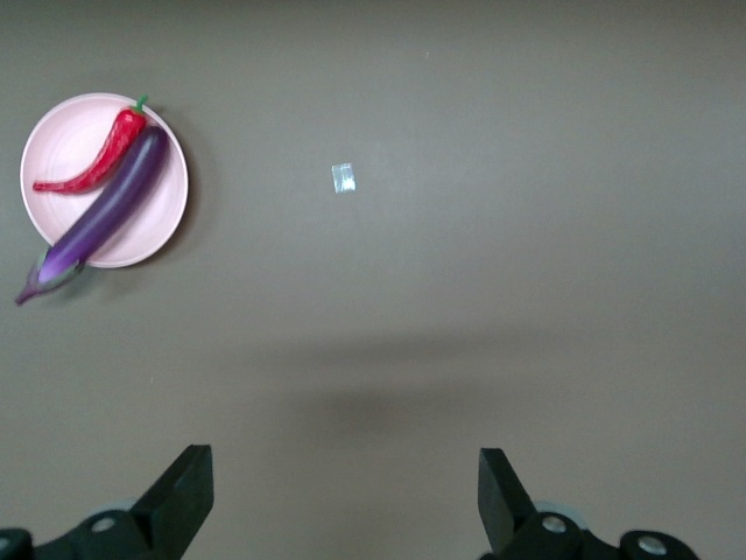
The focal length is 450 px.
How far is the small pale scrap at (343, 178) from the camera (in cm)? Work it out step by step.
Actual size ≈ 3.3 cm
Edge pixels: (341, 164), (346, 191)
Apparent size = √((346 - 341)² + (191 - 164)²) = 27 px
Distance from the camera = focal length × actual size / apparent size = 450 × 3.3 / 27 = 55.0 cm
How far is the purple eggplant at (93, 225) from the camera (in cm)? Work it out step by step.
Actual size ≈ 22.9 cm
Edge pixels: (39, 294), (166, 135)
Apparent size = √((166 - 39)² + (294 - 135)²) = 203 px
Distance from the camera = focal length × actual size / apparent size = 450 × 22.9 / 203 = 50.8 cm
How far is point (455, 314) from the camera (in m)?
0.550
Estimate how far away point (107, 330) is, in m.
0.566
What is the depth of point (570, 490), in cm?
56.4
